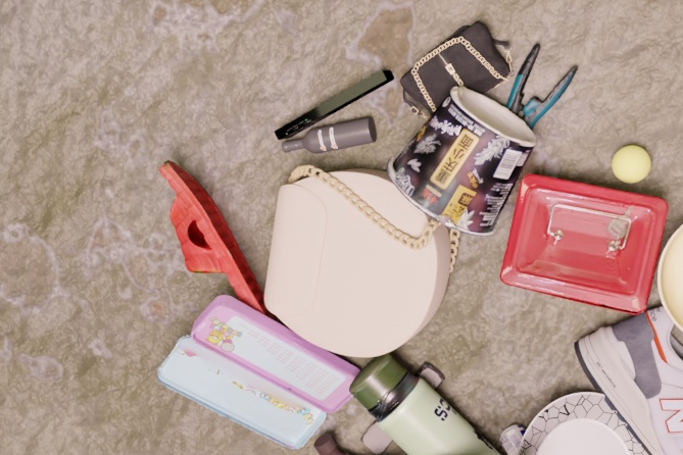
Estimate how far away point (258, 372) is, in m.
1.107
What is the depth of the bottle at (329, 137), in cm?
109.2
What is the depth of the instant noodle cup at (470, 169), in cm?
99.1
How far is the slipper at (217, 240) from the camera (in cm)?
112.5
